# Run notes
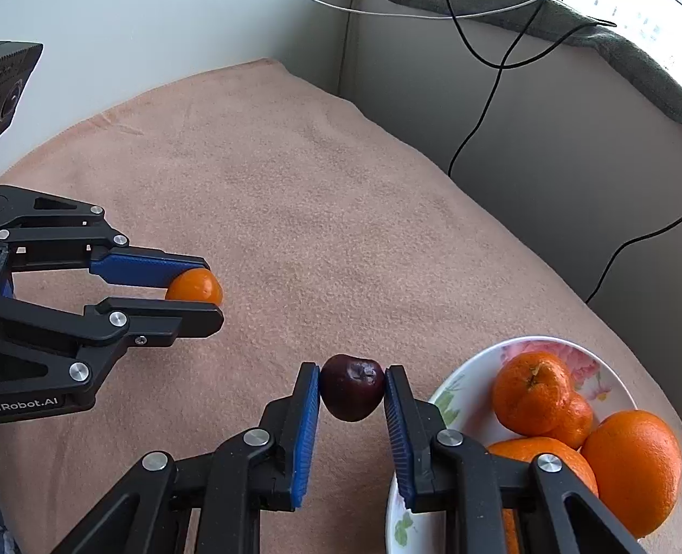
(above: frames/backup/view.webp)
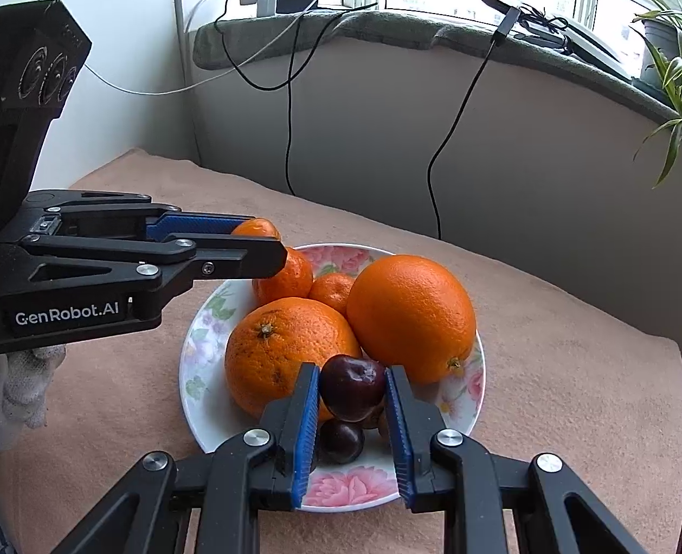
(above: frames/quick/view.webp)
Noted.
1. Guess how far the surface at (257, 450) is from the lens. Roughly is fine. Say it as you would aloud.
Seven centimetres.
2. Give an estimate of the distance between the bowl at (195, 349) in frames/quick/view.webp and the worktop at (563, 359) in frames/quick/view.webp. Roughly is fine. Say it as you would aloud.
Twenty-six centimetres.
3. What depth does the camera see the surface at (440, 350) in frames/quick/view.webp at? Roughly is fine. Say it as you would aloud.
Fifteen centimetres.
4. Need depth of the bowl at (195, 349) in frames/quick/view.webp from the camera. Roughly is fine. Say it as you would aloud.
Nineteen centimetres.
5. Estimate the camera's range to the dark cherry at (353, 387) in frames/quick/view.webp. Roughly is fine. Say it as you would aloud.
Eleven centimetres.
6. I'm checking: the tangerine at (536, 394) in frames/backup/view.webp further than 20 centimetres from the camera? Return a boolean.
False
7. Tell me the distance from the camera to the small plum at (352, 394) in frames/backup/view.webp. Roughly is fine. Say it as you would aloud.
Eleven centimetres.
